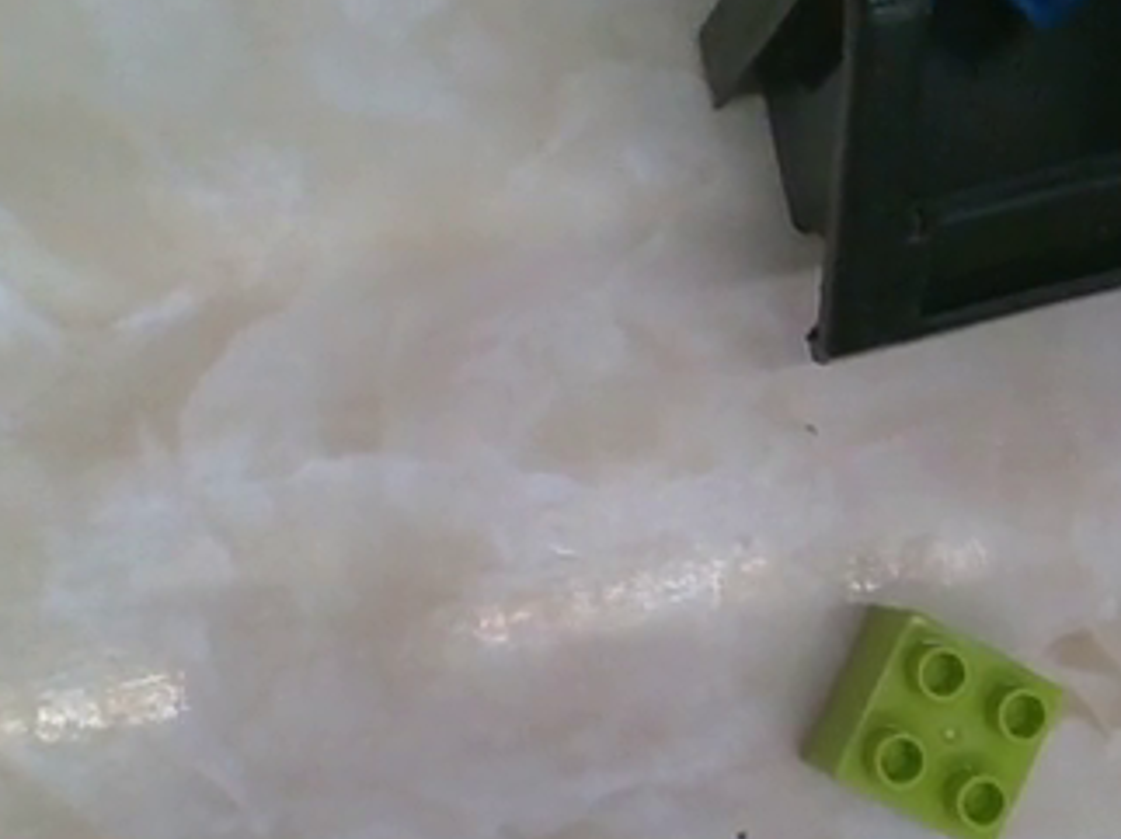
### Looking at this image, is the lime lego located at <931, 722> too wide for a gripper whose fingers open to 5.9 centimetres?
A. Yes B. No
B.

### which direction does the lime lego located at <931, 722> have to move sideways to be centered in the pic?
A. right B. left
B.

